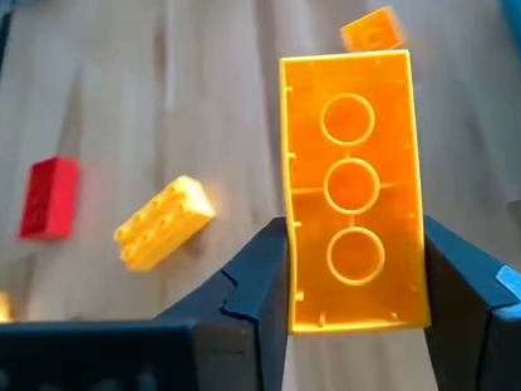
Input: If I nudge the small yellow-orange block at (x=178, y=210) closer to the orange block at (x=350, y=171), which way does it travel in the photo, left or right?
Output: Right
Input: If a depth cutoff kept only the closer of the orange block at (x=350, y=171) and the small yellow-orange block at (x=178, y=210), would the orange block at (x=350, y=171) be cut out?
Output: No
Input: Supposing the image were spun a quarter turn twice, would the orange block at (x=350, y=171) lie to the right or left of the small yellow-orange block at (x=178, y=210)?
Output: Left
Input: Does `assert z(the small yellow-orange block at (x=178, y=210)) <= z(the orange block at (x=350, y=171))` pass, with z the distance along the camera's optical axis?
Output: No
